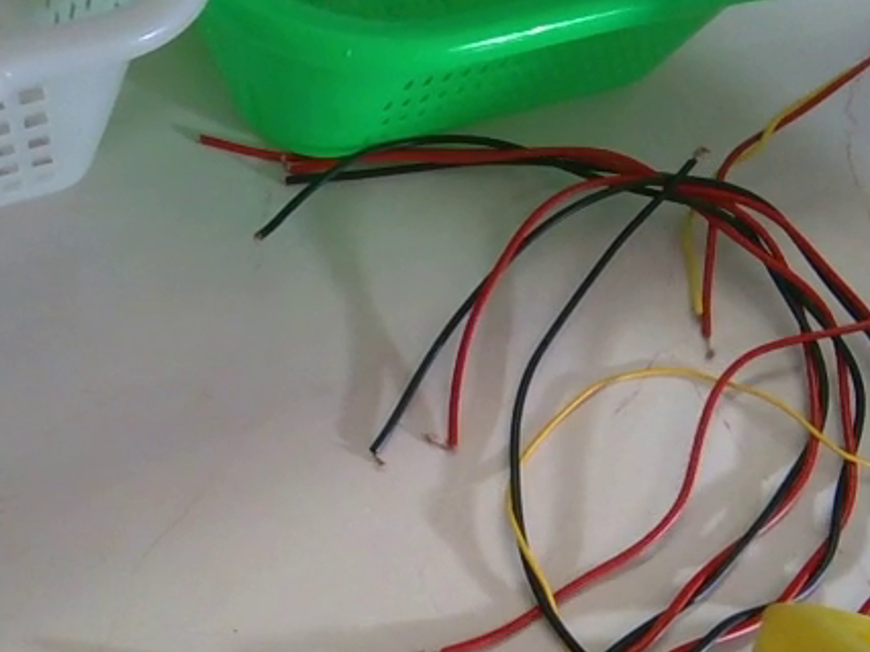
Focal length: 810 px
Input: To center the green basket @ <548, 27> on the gripper's axis, what sideways and vertical motion is required? Use inches.
Output: Right by 2.2 inches; up by 2.2 inches.
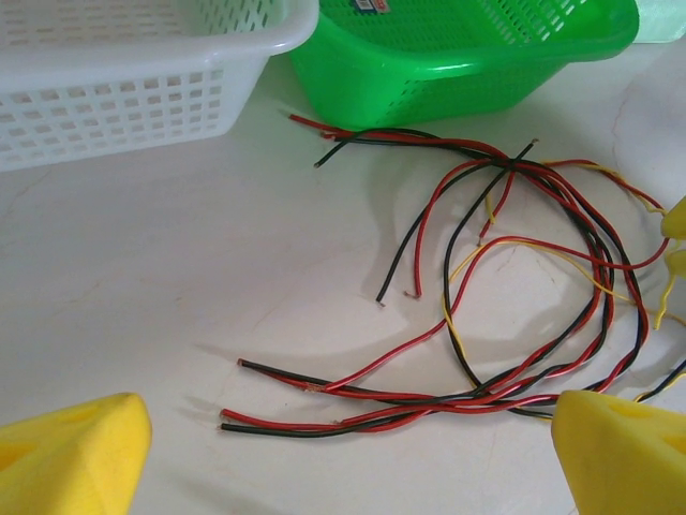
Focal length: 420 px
Input: To center the green basket @ <450, 64> on the gripper's axis, what sideways and vertical motion is required? Use inches.
Output: Right by 2.2 inches; up by 2.6 inches.
